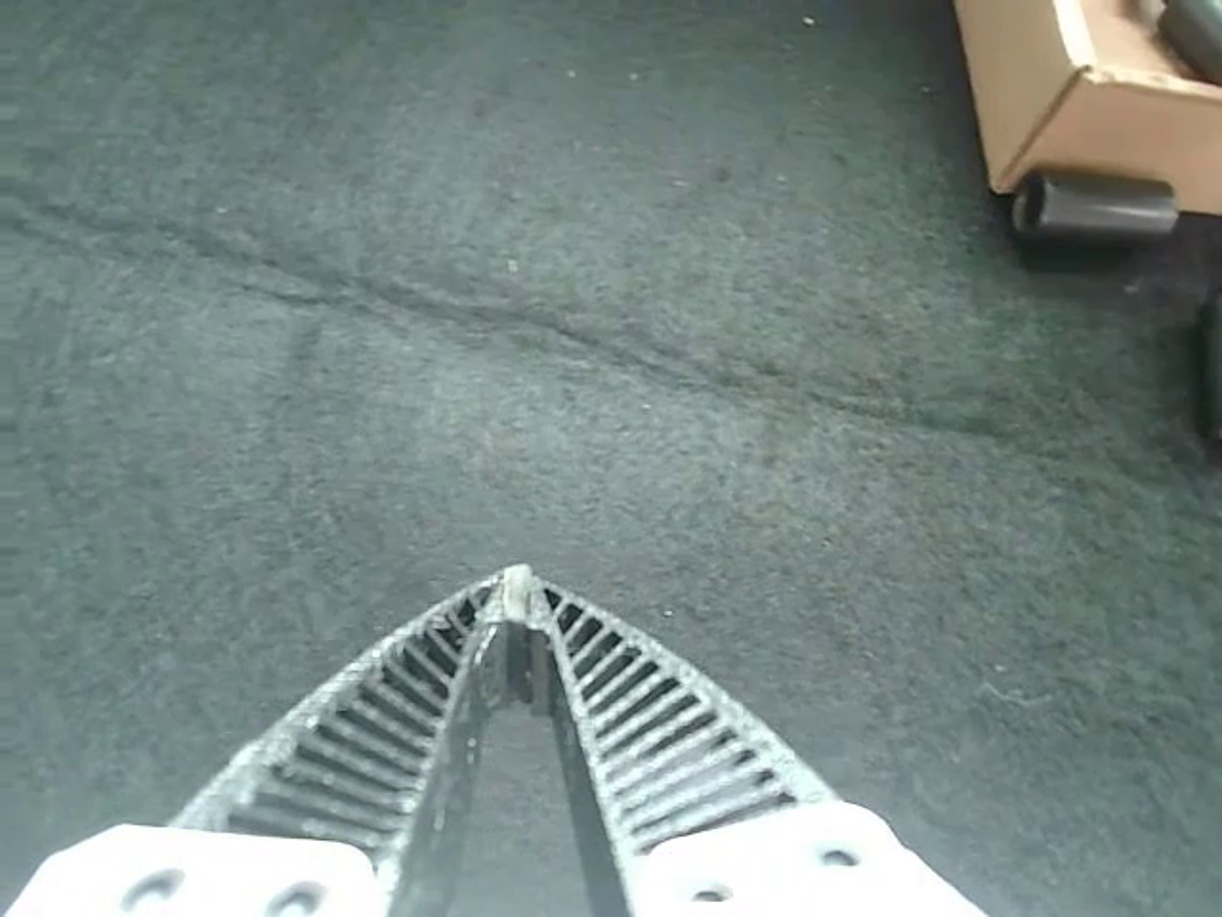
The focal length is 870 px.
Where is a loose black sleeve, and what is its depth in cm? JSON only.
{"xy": [1093, 203], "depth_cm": 20.9}
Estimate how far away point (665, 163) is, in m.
0.221
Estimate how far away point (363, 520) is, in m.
0.177
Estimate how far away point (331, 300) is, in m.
0.196
